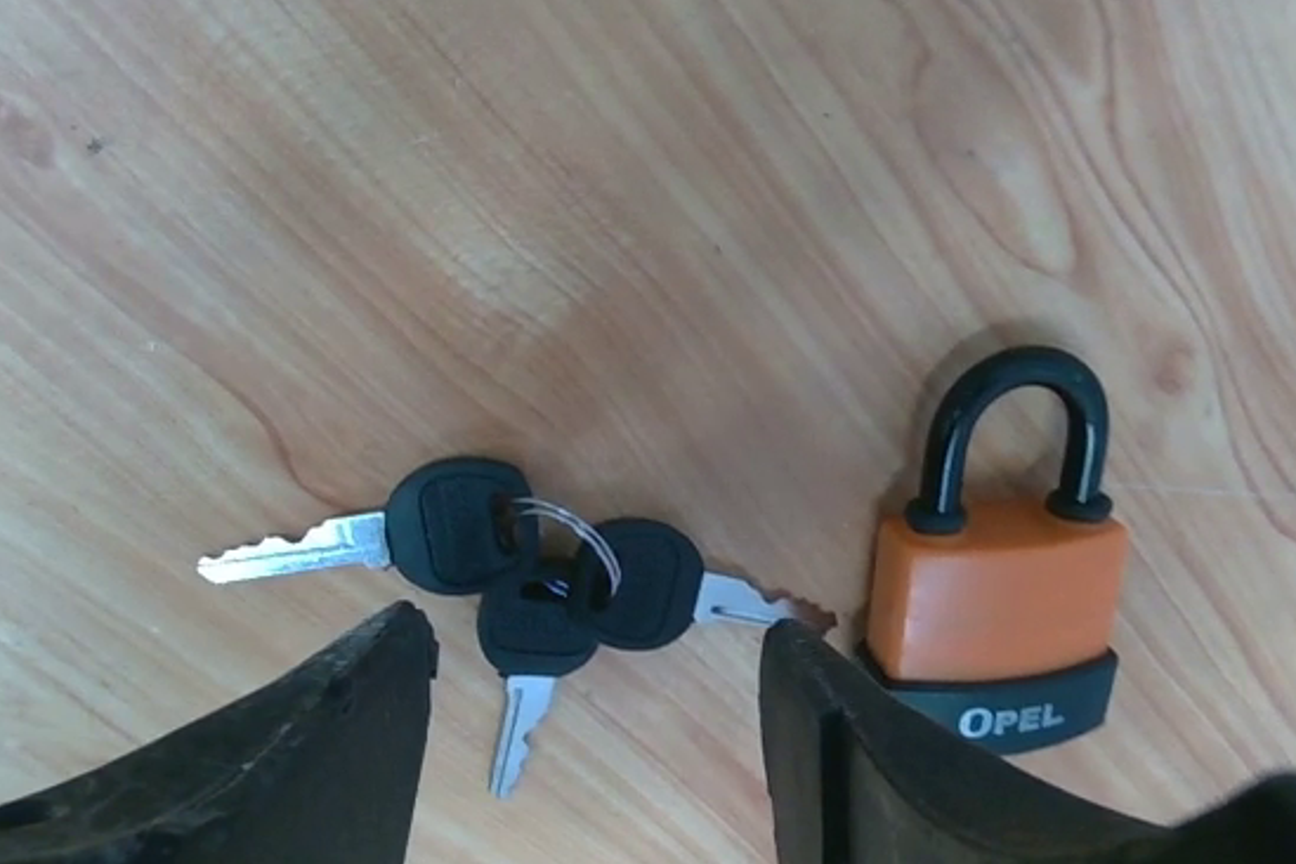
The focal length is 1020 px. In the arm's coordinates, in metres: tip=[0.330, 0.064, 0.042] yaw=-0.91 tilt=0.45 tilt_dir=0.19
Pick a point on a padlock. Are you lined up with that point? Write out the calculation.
Padlock: pixel (985, 650)
Spot straight below the gripper: (568, 555)
Error right in the picture ≈ 0.069 m
Error up in the picture ≈ -0.018 m
Picture right, in the arm's axes = (cos(yaw), sin(yaw)) = (cos(-0.91), sin(-0.91)) = (0.614, -0.790)
Picture up, in the arm's axes = (-sin(yaw), cos(yaw)) = (0.790, 0.614)
Move = error right × picture right + error up × picture up = 0.069 × (0.614, -0.790) + (-0.018) × (0.790, 0.614) = (0.028, -0.066) m
Goal = tip + move = (0.330, 0.064) + (0.028, -0.066) = (0.358, -0.002) m
Distance to move = √(0.028² + (-0.066)²) = 0.072 m
Lined up (within 0.02 m)? 0.072 ≥ 0.02, so no
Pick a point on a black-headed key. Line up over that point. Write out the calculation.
Black-headed key: pixel (673, 596)
Spot straight below the gripper: (568, 555)
Error right in the picture ≈ 0.017 m
Error up in the picture ≈ -0.009 m
Picture right, in the arm's axes = (cos(yaw), sin(yaw)) = (cos(-0.91), sin(-0.91)) = (0.614, -0.790)
Picture up, in the arm's axes = (-sin(yaw), cos(yaw)) = (0.790, 0.614)
Move = error right × picture right + error up × picture up = 0.017 × (0.614, -0.790) + (-0.009) × (0.790, 0.614) = (0.003, -0.019) m
Goal = tip + move = (0.330, 0.064) + (0.003, -0.019) = (0.333, 0.045) m
Distance to move = √(0.003² + (-0.019)²) = 0.019 m
Lined up before moving (within 0.02 m)? 0.019 < 0.02, so yes
